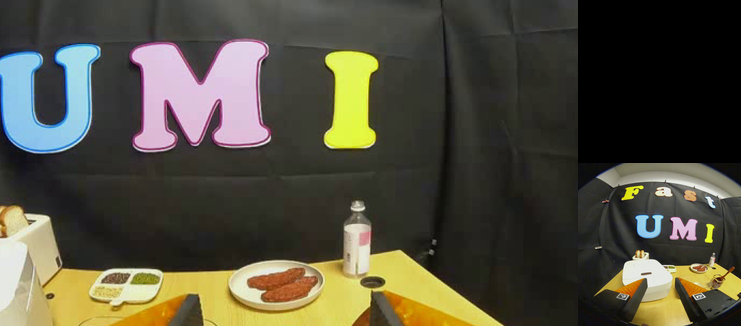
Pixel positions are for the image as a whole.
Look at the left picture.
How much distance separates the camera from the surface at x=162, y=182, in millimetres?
It's 843 mm away.
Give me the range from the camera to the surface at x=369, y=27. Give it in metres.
The camera is 0.972 m from the surface at x=369, y=27.
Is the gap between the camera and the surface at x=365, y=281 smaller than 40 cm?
no
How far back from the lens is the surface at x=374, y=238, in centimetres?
It's 101.7 cm away.
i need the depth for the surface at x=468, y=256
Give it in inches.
I'd say 37.5 in.
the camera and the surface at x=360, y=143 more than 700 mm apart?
yes
